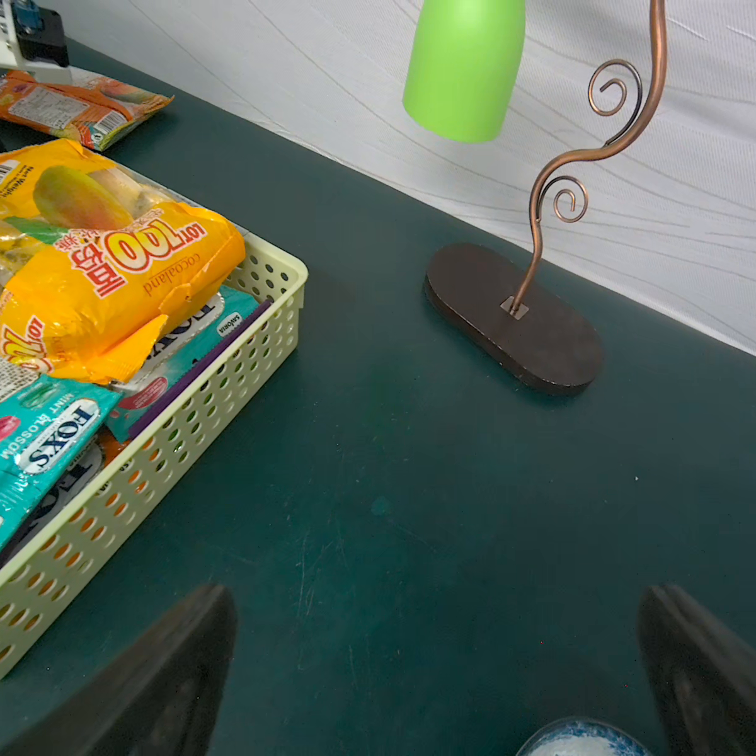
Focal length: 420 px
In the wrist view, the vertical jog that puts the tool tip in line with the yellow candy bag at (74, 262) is 3 centimetres up.
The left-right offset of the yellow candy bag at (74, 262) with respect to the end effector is 21 centimetres to the left.
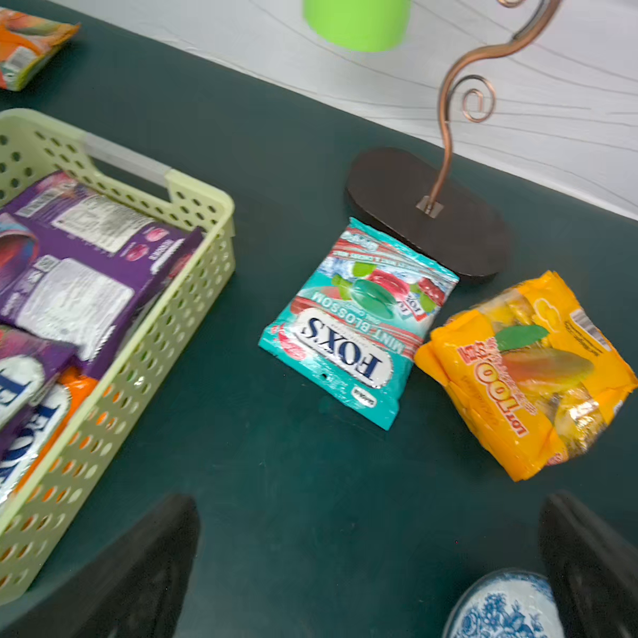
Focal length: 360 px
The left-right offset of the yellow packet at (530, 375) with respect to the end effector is 15 centimetres to the right.
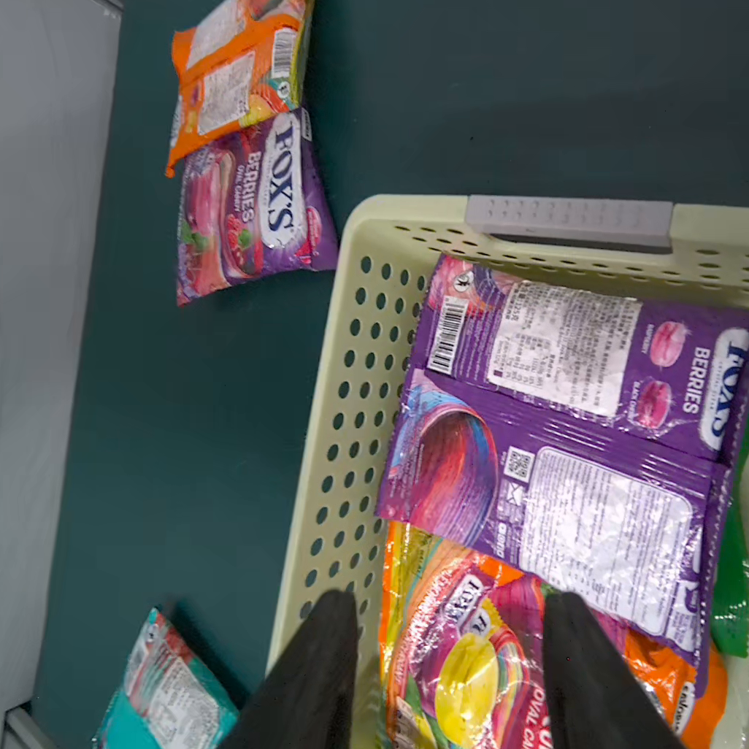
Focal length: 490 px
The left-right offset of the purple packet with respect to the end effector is 5 centimetres to the right.
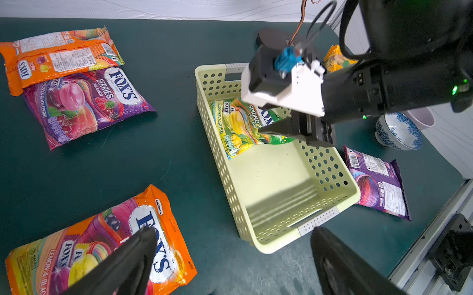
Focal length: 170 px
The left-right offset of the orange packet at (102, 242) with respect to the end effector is 16 centimetres to the left.
